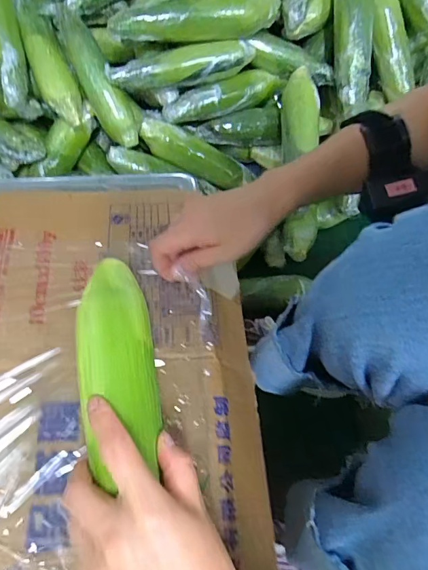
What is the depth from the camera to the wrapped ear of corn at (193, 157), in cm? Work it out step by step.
Opposite edges: (140, 128), (244, 180)
Actual size parallel to the image plane ≈ 18.9 cm
Apparent size = √((244 - 140)² + (180 - 128)²) = 116 px
Focal length ≈ 430 px
Distance = focal length × actual size / apparent size = 430 × 18.9 / 116 = 70.1 cm
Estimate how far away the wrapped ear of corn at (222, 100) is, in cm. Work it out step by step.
Opposite edges: (163, 119), (280, 78)
Actual size parallel to the image plane ≈ 19.5 cm
Apparent size = √((280 - 163)² + (119 - 78)²) = 124 px
Distance = focal length × actual size / apparent size = 430 × 19.5 / 124 = 67.6 cm
